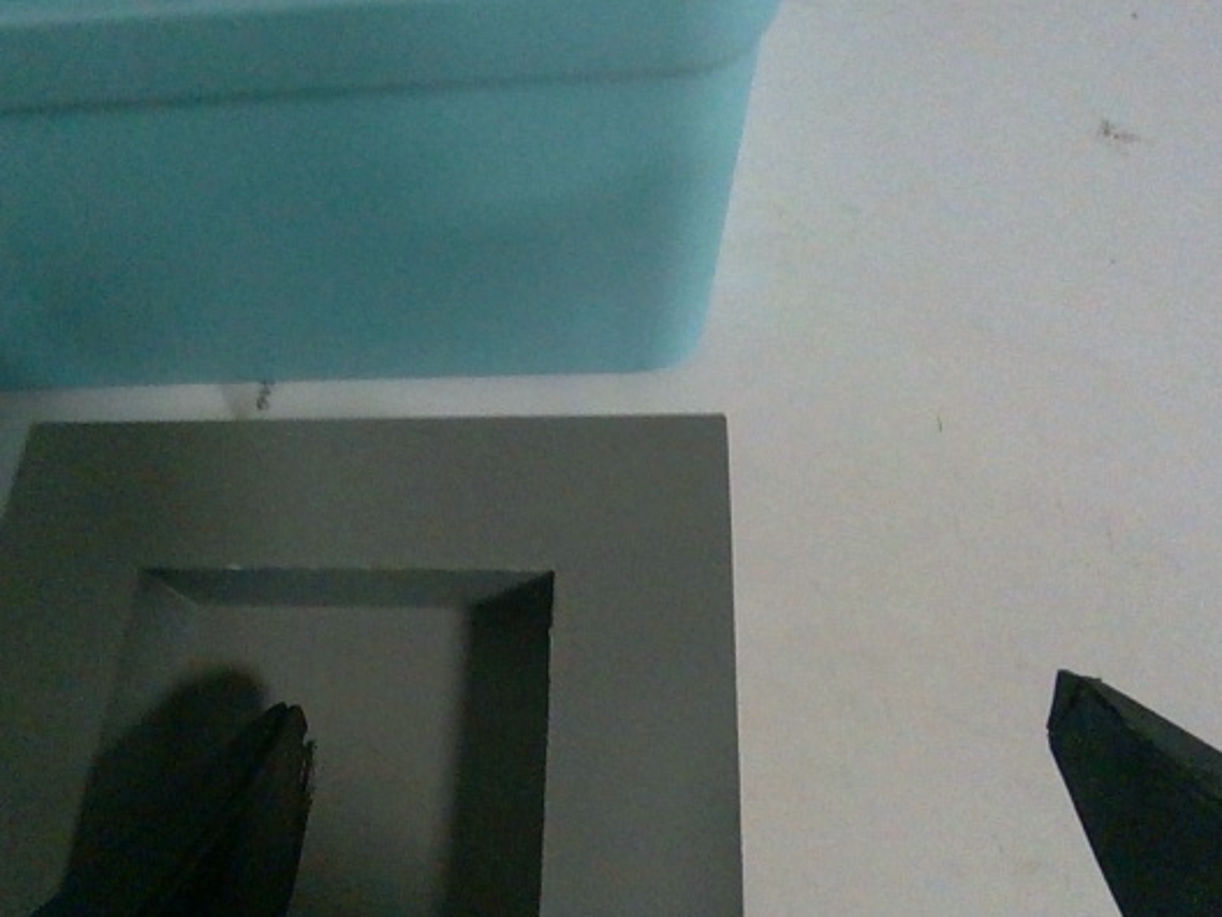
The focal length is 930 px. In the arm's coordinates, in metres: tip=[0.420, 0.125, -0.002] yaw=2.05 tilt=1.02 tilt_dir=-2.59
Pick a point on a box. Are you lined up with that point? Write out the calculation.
Box: pixel (165, 160)
Going straight down, the gripper lands at: (639, 723)
Gap right in the image ≈ -0.068 m
Gap up in the image ≈ 0.082 m
Image right, in the arm's axes = (cos(yaw), sin(yaw)) = (cos(2.05), sin(2.05)) = (-0.461, 0.887)
Image up, in the arm's axes = (-sin(yaw), cos(yaw)) = (-0.887, -0.461)
Move = gap right × image right + gap up × image up = -0.068 × (-0.461, 0.887) + 0.082 × (-0.887, -0.461) = (-0.041, -0.098) m
Goal = tip + move = (0.420, 0.125) + (-0.041, -0.098) = (0.379, 0.027) m
Length of the move = √((-0.041)² + (-0.098)²) = 0.106 m
Lined up (within 0.02 m)? 0.106 ≥ 0.02, so no
